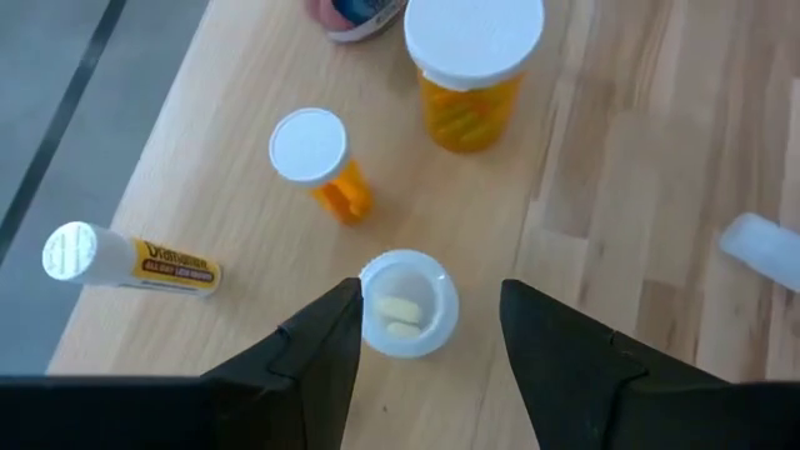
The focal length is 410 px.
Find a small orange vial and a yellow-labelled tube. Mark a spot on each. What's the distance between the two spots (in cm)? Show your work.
Small orange vial: at (318, 158), depth ~ 13.2 cm
Yellow-labelled tube: at (125, 261), depth ~ 13.6 cm
Difference in the image plane ~ 7.4 cm
Depth difference = 13.6 - 13.2 = 0.4 cm
Total distance = sqrt(difference in the image plane**2 + depth difference**2) = sqrt(7.4**2 + 0.4**2) = 7.4 cm
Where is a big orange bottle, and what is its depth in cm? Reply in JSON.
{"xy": [469, 63], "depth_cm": 12.9}
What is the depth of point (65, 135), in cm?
144.3
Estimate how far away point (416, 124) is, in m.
0.196
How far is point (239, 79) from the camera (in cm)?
21.5
